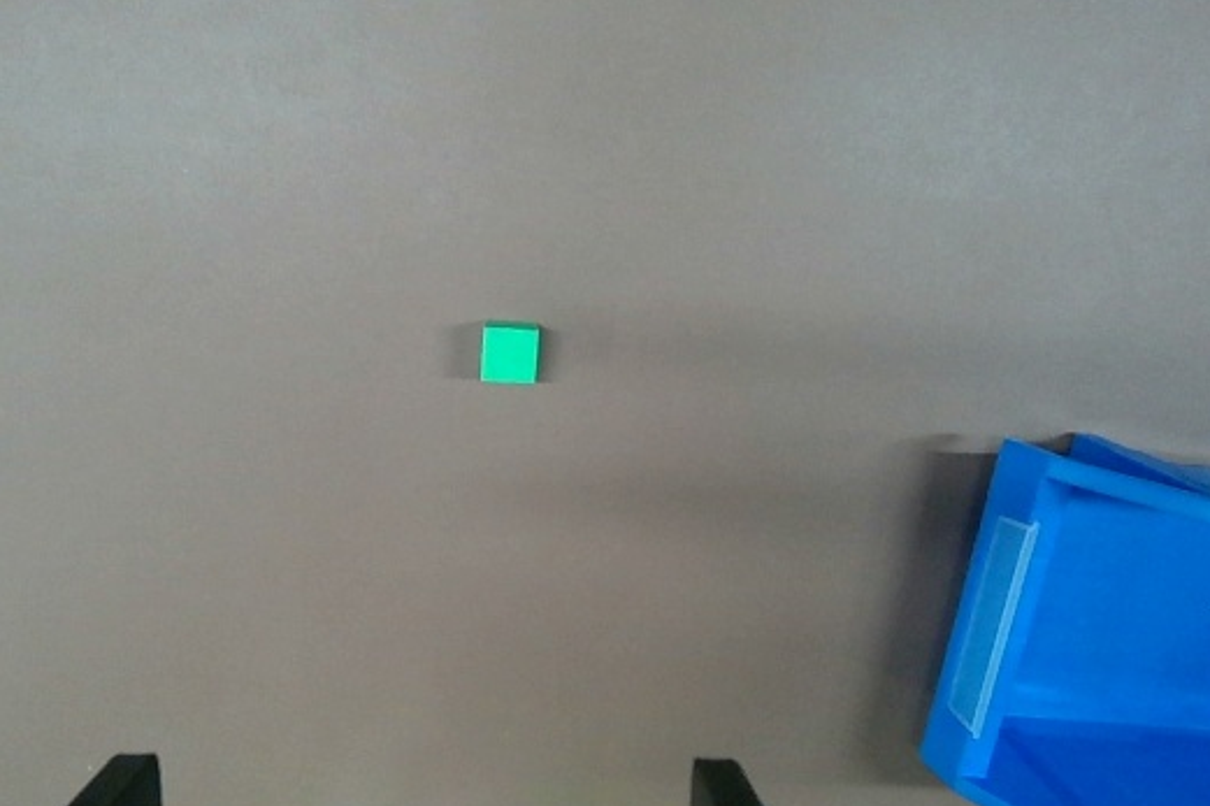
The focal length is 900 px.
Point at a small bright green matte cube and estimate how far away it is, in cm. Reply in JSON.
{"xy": [512, 344], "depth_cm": 56.8}
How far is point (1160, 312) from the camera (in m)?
0.583
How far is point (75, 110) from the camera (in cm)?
56.3
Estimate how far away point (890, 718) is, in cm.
66.9
